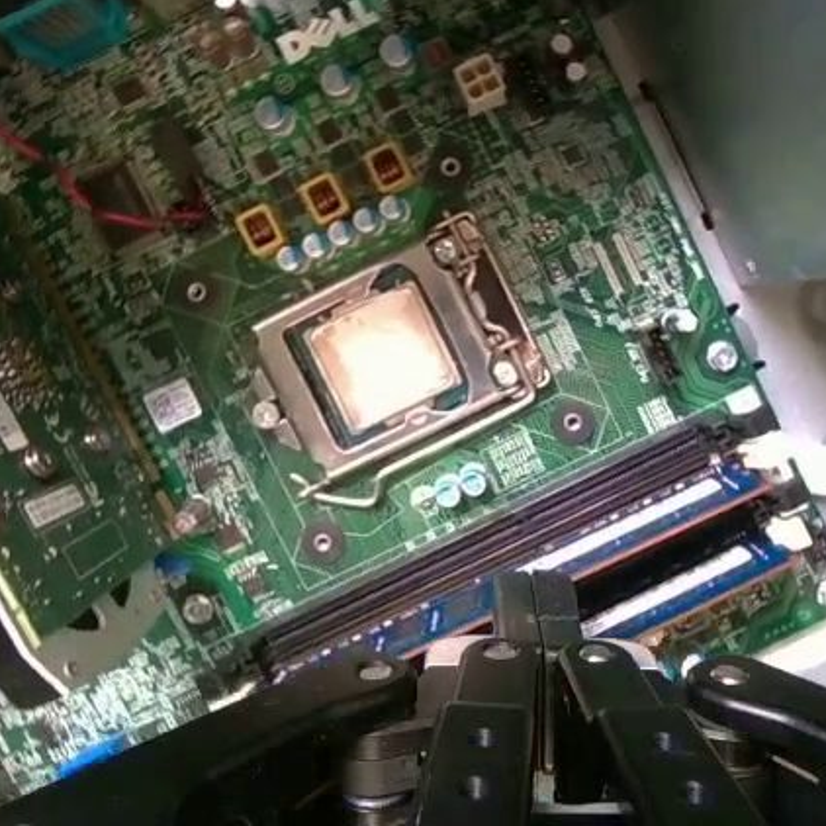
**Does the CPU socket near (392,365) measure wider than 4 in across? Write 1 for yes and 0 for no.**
0

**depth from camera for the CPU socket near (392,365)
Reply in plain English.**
The CPU socket near (392,365) is at a depth of 20.1 cm.

